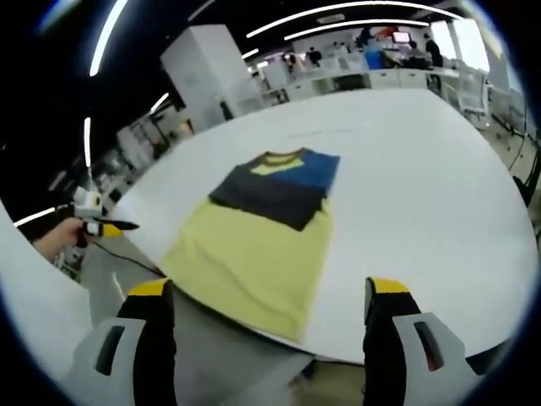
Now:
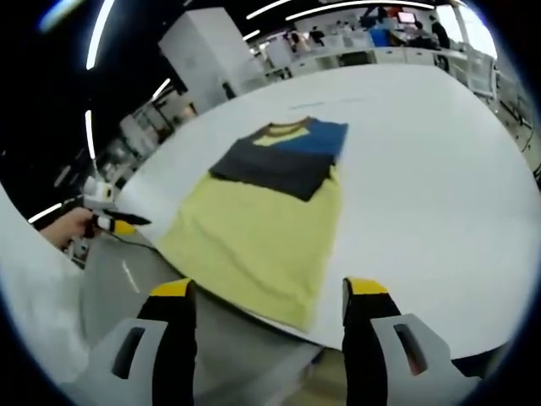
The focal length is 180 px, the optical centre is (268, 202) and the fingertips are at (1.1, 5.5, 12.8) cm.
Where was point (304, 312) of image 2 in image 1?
[298, 326]
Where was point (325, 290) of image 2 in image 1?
[316, 307]
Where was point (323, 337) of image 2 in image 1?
[315, 346]
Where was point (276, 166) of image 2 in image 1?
[273, 195]
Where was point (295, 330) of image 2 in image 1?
[289, 341]
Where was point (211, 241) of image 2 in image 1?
[213, 264]
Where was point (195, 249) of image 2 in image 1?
[197, 271]
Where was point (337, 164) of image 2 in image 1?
[328, 197]
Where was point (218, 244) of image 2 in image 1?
[220, 267]
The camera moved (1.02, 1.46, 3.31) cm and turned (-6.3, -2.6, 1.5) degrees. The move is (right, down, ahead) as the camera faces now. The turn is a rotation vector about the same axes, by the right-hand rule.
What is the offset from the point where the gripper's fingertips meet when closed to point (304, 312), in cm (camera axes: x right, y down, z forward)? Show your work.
Same point in image 1: (298, 326)
Lens distortion: too large to triangulate
Depth by eye ≈ 15.9 cm
Right of the camera ≈ 3.8 cm
Down from the camera ≈ 11.4 cm
From the fingertips = (right, down, depth) - fingertips = (3.8, 11.4, 15.9) - (1.1, 5.5, 12.8) = (2.7, 5.9, 3.1) cm
Would closing now pinch that exact spot? no
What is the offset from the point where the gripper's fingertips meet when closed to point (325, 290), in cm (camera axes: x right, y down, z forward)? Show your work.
Same point in image 1: (316, 307)
Lens distortion: too large to triangulate
Depth by eye ≈ 16.7 cm
Right of the camera ≈ 6.0 cm
Down from the camera ≈ 9.3 cm
From the fingertips = (right, down, depth) - fingertips = (6.0, 9.3, 16.7) - (1.1, 5.5, 12.8) = (4.9, 3.8, 3.9) cm
Would closing now pinch that exact spot? no
